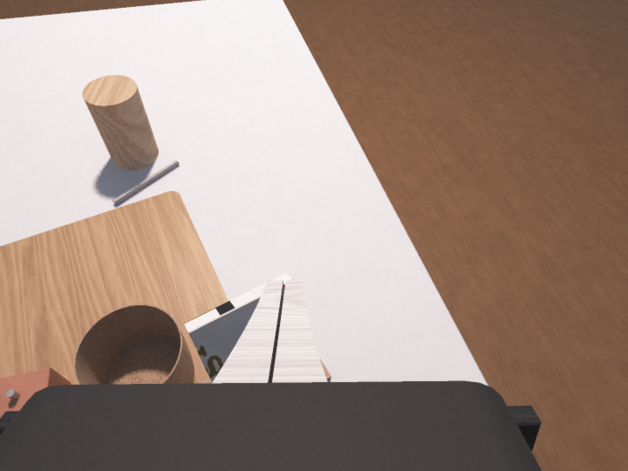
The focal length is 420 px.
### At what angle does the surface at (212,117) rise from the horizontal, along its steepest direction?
0 deg

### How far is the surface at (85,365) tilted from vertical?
1 deg

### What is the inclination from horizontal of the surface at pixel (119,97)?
0 deg

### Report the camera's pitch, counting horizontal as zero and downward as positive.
53 deg

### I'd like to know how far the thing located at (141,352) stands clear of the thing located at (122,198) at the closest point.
163 millimetres

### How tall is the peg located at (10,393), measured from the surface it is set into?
8 millimetres

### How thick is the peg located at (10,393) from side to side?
5 millimetres

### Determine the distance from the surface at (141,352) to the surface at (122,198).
183 millimetres

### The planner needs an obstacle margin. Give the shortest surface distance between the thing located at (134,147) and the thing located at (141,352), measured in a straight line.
212 millimetres

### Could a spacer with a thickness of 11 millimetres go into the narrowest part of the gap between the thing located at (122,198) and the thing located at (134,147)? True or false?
True

